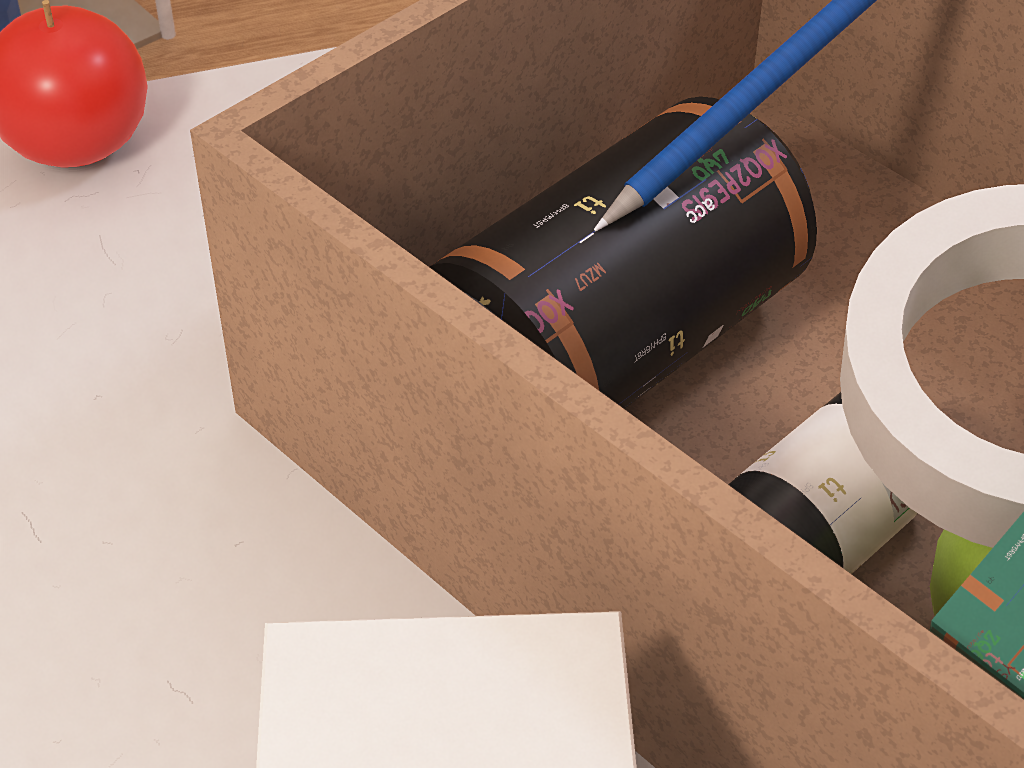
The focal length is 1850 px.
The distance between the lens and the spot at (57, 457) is 597 mm.
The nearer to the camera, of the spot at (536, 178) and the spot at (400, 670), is the spot at (400, 670).
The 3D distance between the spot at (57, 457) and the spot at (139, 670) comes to 90 mm.
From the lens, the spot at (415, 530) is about 554 mm away.
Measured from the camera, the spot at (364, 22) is 2083 mm away.
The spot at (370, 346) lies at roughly 511 mm from the camera.
